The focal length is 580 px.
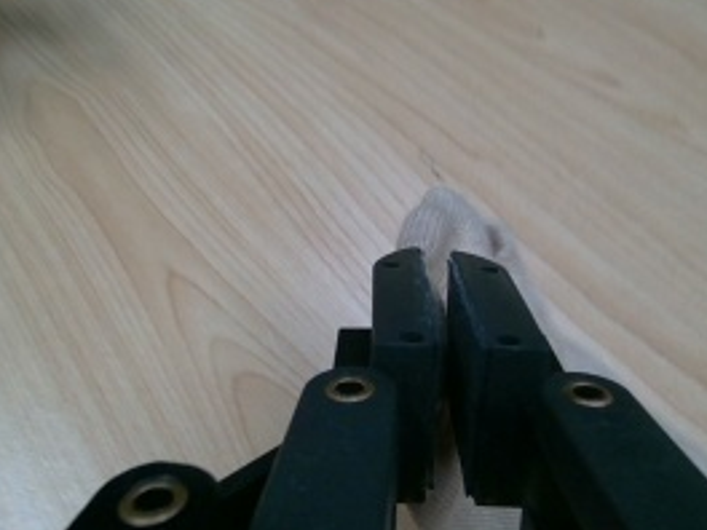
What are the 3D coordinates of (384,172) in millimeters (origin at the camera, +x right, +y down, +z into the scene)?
(13, -36, 231)

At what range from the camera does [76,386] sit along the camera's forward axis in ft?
0.568

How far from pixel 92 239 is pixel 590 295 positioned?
0.174m

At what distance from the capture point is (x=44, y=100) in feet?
0.828

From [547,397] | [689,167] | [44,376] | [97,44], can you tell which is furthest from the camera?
[97,44]

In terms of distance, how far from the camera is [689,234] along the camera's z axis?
21.7 centimetres

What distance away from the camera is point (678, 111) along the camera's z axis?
263 mm

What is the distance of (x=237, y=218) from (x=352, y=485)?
0.168m

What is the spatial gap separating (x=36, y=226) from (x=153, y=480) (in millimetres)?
176

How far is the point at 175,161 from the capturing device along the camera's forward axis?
23.2 centimetres

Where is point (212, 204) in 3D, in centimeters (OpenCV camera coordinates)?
(-5.1, -2.2, 21.9)

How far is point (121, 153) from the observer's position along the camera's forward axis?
0.766 ft

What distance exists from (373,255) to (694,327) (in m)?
0.113

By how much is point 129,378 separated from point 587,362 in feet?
0.463

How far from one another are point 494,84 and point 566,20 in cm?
7.7

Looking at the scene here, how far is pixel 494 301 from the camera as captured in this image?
3.47 inches

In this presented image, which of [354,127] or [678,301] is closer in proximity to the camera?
[678,301]

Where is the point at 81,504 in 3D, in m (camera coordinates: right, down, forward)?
(-0.070, 0.063, 0.154)

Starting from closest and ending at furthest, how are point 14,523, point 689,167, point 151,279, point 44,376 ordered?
point 14,523 → point 44,376 → point 151,279 → point 689,167

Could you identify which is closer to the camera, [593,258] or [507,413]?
[507,413]

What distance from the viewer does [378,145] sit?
24.1 centimetres

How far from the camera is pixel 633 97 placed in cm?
26.9
